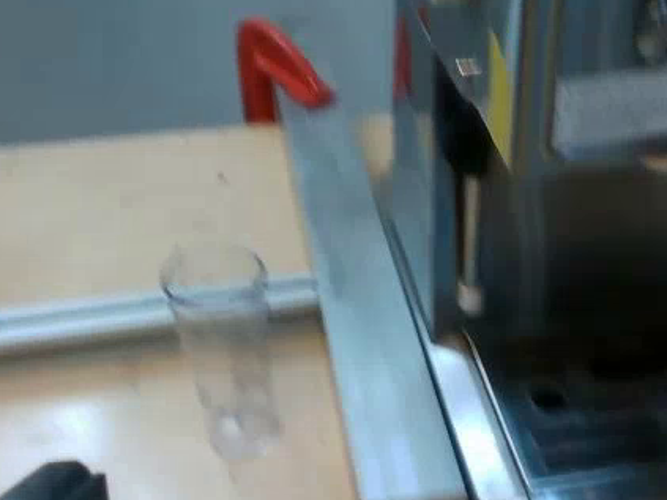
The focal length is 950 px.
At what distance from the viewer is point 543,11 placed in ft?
1.02

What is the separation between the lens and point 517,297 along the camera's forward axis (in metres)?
0.52

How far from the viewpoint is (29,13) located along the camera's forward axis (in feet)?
3.53

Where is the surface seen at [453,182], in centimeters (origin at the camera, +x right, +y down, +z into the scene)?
(5.9, -3.4, 47.4)

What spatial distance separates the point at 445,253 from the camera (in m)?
0.50

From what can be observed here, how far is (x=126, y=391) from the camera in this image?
1.926ft

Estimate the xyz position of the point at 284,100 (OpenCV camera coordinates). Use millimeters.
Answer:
(-39, -119, 778)

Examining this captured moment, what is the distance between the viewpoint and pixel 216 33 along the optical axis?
1.11 m

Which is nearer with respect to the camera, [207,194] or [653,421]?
[653,421]

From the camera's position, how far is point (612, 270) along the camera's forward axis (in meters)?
0.52

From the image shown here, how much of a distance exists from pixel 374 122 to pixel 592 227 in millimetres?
306

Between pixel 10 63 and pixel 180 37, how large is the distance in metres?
0.19

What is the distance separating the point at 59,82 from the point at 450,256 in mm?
745

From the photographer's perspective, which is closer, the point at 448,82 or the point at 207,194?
the point at 448,82

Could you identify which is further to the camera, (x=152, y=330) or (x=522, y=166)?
(x=152, y=330)

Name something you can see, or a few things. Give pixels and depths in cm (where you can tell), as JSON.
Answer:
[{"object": "long bar", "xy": [365, 380], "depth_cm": 51.3}, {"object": "measuring glass", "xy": [231, 349]}]

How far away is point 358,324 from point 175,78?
0.66 m

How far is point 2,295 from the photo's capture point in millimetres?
667
